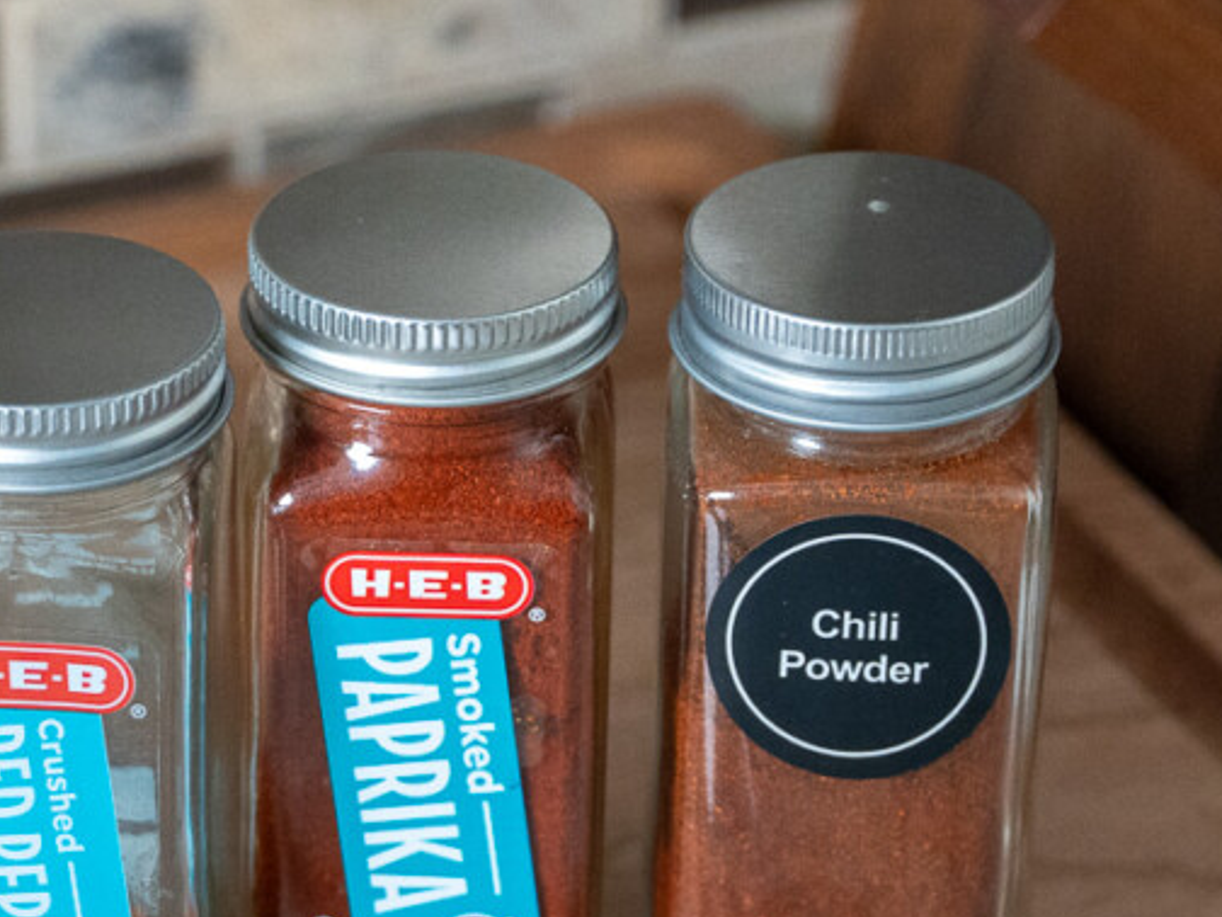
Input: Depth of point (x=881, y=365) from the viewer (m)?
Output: Around 0.503m.
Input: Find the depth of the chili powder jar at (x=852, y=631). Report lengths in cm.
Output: Maybe 51.6cm.
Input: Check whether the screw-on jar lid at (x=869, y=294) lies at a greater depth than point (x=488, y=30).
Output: Nope
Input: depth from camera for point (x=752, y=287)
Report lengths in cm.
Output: 51.0cm, roughly.
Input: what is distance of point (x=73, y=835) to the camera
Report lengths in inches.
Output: Roughly 20.4in.
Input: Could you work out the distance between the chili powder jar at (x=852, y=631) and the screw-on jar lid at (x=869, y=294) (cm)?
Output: Roughly 3.9cm in a straight line.
